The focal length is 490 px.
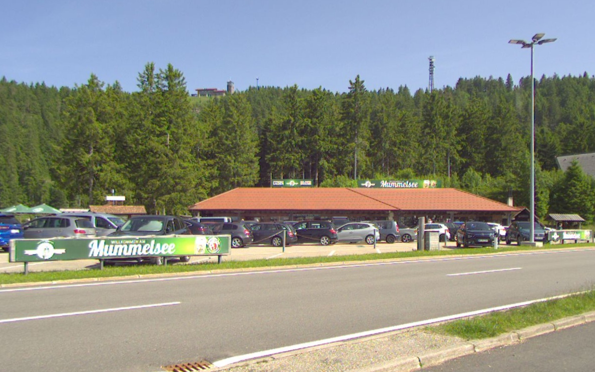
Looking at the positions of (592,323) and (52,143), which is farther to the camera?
(52,143)

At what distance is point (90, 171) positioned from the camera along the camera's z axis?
6121cm

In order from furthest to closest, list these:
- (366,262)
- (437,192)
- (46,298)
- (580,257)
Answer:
(437,192) → (580,257) → (366,262) → (46,298)

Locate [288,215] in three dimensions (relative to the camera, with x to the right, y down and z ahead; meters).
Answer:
(-1.21, 3.46, 60.76)

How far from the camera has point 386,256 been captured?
17594mm

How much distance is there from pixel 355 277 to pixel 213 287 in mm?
3598

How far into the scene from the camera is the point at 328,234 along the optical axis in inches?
1226

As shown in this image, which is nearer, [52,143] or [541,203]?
[52,143]

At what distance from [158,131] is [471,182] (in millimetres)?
46333

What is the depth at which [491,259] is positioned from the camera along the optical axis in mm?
17067

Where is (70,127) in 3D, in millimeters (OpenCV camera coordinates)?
(-28889, -7098, 61798)

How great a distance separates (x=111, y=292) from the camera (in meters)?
8.89

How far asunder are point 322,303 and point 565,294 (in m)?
4.28

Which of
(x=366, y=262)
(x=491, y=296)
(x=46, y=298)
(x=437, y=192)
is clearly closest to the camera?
(x=46, y=298)

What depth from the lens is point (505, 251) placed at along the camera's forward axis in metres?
21.2

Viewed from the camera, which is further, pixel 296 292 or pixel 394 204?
pixel 394 204

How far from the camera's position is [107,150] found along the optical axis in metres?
64.7

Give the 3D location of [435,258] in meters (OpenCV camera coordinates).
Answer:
(4.83, 2.44, 17.48)

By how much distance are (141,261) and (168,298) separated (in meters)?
5.44

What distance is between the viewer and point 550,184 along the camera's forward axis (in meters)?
72.7

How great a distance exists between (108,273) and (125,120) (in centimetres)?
6017

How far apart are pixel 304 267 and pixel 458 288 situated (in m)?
4.80

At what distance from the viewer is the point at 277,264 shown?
566 inches
